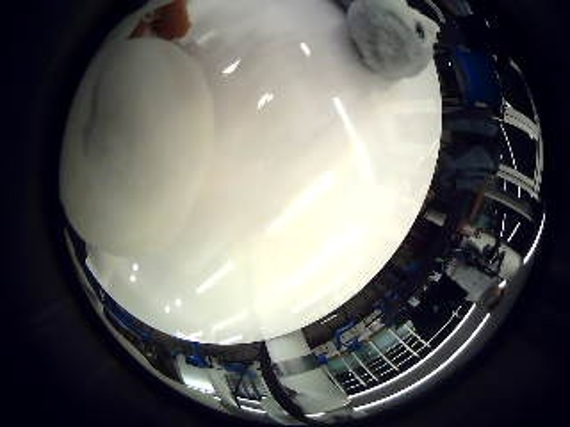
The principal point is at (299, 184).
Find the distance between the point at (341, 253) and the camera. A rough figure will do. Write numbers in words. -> one hundred thirty-six millimetres
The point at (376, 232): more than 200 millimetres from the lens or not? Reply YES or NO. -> NO
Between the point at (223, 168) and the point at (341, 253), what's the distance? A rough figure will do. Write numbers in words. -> one hundred forty-three millimetres
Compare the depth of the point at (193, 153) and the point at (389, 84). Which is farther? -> the point at (389, 84)
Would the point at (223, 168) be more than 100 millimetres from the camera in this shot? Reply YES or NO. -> NO
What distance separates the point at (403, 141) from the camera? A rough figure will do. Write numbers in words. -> one hundred twenty-six millimetres
